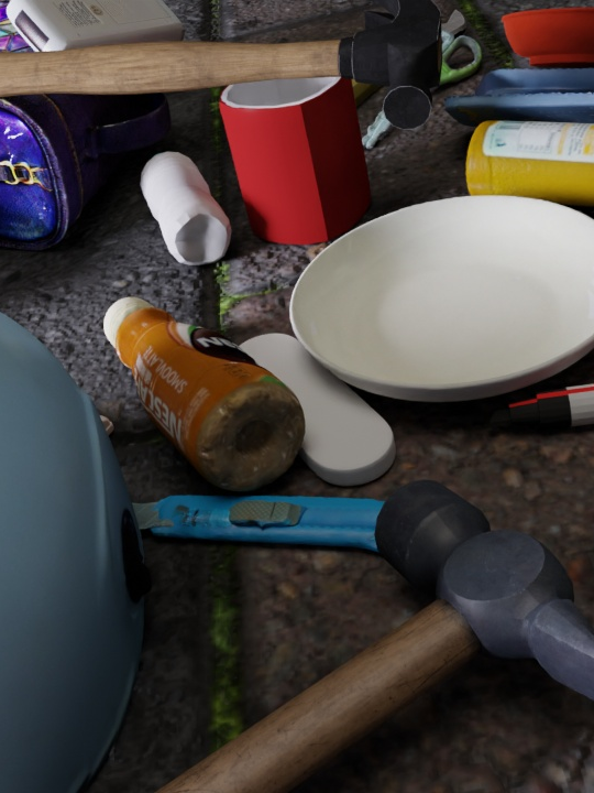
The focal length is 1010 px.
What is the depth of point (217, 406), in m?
0.51
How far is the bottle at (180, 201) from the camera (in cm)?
71.2
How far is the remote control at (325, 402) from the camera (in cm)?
53.1
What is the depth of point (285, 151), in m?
0.64
